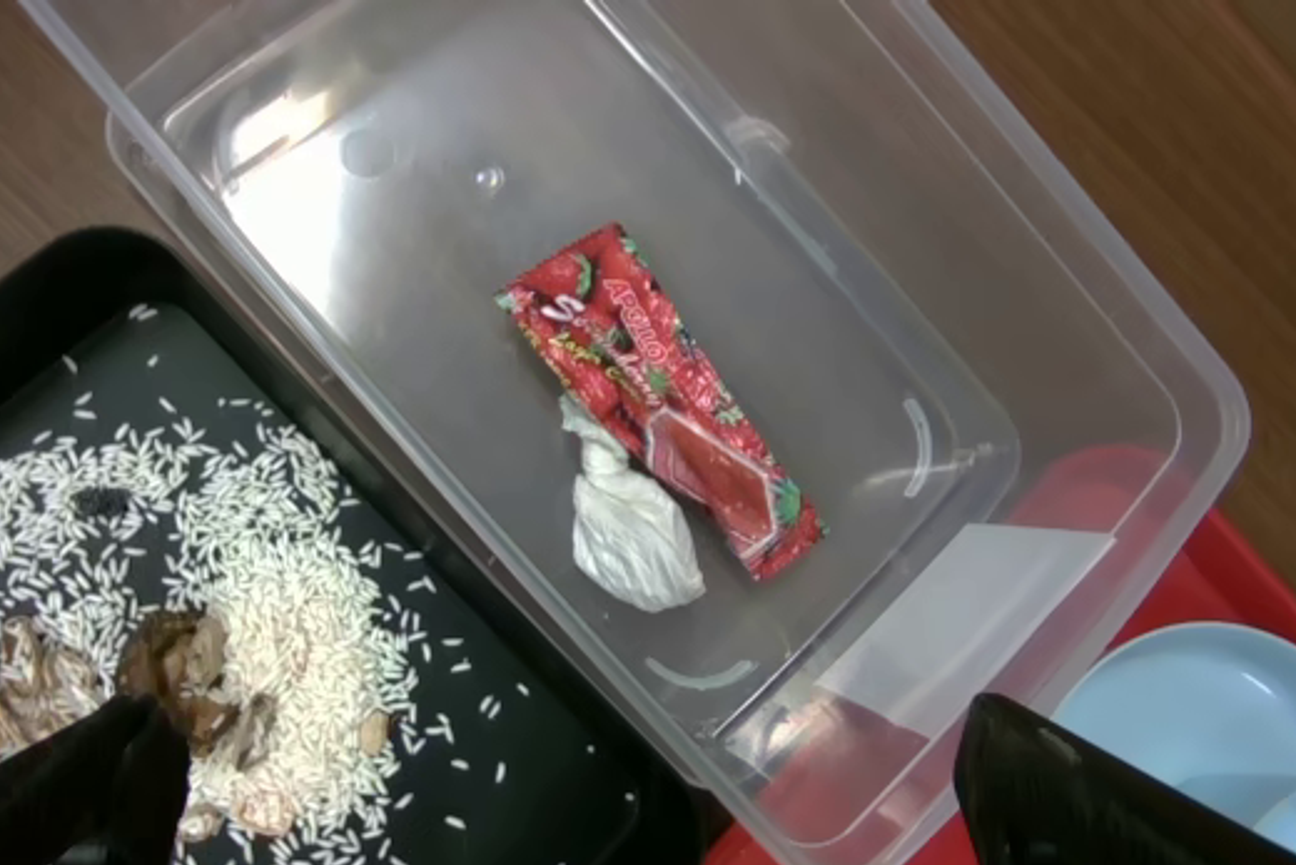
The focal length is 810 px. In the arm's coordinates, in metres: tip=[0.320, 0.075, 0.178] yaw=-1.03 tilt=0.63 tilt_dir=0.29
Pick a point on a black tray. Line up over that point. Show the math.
Black tray: pixel (596, 813)
Where the gripper would land: (472, 629)
Error right in the image ≈ 0.044 m
Error up in the image ≈ -0.063 m
Image right, in the arm's axes = (cos(yaw), sin(yaw)) = (cos(-1.03), sin(-1.03)) = (0.515, -0.857)
Image up, in the arm's axes = (-sin(yaw), cos(yaw)) = (0.857, 0.515)
Move = error right · image right + error up · image up = 0.044 · (0.515, -0.857) + (-0.063) · (0.857, 0.515) = (-0.031, -0.070) m
Goal = tip + move = (0.320, 0.075) + (-0.031, -0.070) = (0.289, 0.005) m
Length of the move = √((-0.031)² + (-0.070)²) = 0.077 m
Lined up to begin with (within 0.02 m)? 0.077 ≥ 0.02, so no
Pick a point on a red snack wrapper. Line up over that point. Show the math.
Red snack wrapper: pixel (589, 307)
Where the gripper would land: (472, 629)
Error right in the image ≈ 0.037 m
Error up in the image ≈ 0.110 m
Image right, in the arm's axes = (cos(yaw), sin(yaw)) = (cos(-1.03), sin(-1.03)) = (0.515, -0.857)
Image up, in the arm's axes = (-sin(yaw), cos(yaw)) = (0.857, 0.515)
Move = error right · image right + error up · image up = 0.037 · (0.515, -0.857) + 0.110 · (0.857, 0.515) = (0.113, 0.025) m
Goal = tip + move = (0.320, 0.075) + (0.113, 0.025) = (0.433, 0.100) m
Length of the move = √(0.113² + 0.025²) = 0.116 m
Lined up to begin with (within 0.02 m)? 0.116 ≥ 0.02, so no
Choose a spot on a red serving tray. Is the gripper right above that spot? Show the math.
Red serving tray: pixel (1222, 584)
Where the gripper would land: (472, 629)
Error right in the image ≈ 0.304 m
Error up in the image ≈ 0.015 m
Image right, in the arm's axes = (cos(yaw), sin(yaw)) = (cos(-1.03), sin(-1.03)) = (0.515, -0.857)
Image up, in the arm's axes = (-sin(yaw), cos(yaw)) = (0.857, 0.515)
Move = error right · image right + error up · image up = 0.304 · (0.515, -0.857) + 0.015 · (0.857, 0.515) = (0.169, -0.253) m
Goal = tip + move = (0.320, 0.075) + (0.169, -0.253) = (0.489, -0.178) m
Length of the move = √(0.169² + (-0.253)²) = 0.304 m
Lined up (within 0.02 m)? 0.304 ≥ 0.02, so no
